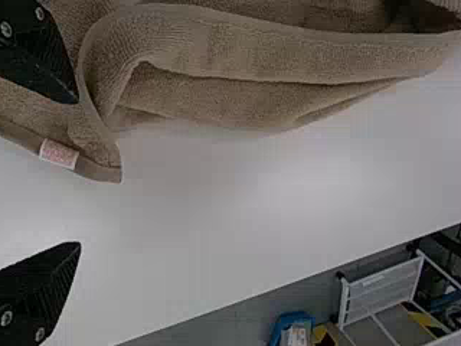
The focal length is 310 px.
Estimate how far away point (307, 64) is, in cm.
25.9
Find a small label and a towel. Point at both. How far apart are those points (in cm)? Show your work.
Small label: at (59, 153), depth ≈ 24.7 cm
Towel: at (213, 51), depth ≈ 23.7 cm
Gap across the image ≈ 14.4 cm
Depth gap = 24.7 - 23.7 = 1.0 cm
Straight-line distance = √(gap across the image² + depth gap²) = √(14.4² + 1.0²) = 14.4 cm
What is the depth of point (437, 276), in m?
2.08
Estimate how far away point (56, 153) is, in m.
0.25
